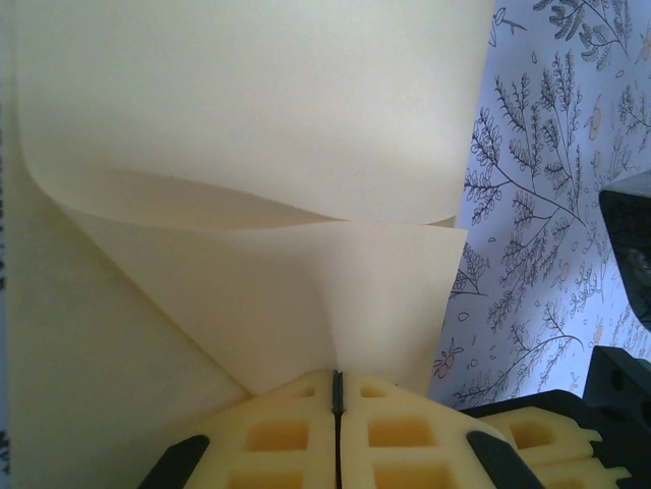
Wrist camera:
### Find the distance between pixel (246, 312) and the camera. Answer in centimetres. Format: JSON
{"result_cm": 7.5}

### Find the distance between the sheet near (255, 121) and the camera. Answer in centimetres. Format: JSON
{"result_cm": 6.9}

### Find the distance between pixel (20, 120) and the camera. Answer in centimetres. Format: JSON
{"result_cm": 4.9}

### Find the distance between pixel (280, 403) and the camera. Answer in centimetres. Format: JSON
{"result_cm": 7.3}

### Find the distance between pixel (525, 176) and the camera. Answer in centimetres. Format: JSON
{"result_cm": 14.0}

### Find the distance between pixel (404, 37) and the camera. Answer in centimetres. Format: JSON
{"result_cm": 8.8}

